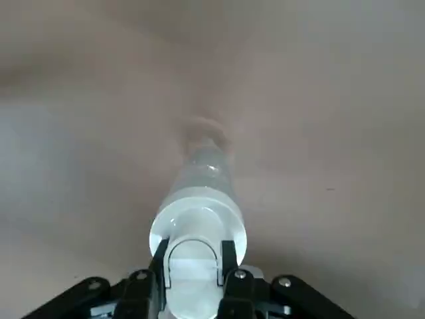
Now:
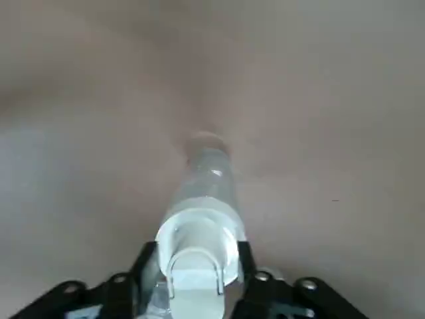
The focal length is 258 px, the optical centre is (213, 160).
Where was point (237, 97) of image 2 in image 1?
[238, 88]
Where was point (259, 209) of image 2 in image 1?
[255, 201]
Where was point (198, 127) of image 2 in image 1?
[198, 117]
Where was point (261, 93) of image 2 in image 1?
[261, 85]
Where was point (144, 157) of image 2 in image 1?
[145, 144]
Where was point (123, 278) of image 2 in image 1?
on the gripper
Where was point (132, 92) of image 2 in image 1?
[137, 79]
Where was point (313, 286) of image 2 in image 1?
on the gripper
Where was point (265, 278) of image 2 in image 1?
on the gripper
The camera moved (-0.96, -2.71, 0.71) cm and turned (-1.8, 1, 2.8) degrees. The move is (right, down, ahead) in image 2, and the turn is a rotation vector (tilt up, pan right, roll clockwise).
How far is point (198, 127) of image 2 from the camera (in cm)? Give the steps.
Same point in image 1: (198, 117)
Lens distortion: small
Corrected for the turn = (198, 117) rotated by (1.8, -1, -2.8) degrees = (191, 109)
Parallax in y = 109 - 127 = -18 px
Pixels from centre = 109 - 160 = -51 px
Depth = (focal length × move down - pixels from centre × move ahead) / parallax = (258 × (-2.71) - (-51) × 0.71) / (-18) = (-699.18 - (-36.21)) / (-18) = -662.97 / (-18) = 36.8 cm
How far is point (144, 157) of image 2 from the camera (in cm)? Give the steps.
Same point in image 1: (145, 144)
Lens distortion: small
Corrected for the turn = (145, 144) rotated by (1.8, -1, -2.8) degrees = (139, 139)
Parallax in y = 139 - 157 = -18 px
Pixels from centre = 139 - 160 = -21 px
Depth = (focal length × move down - pixels from centre × move ahead) / parallax = (258 × (-2.71) - (-21) × 0.71) / (-18) = (-699.18 - (-14.91)) / (-18) = -684.27 / (-18) = 38.0 cm
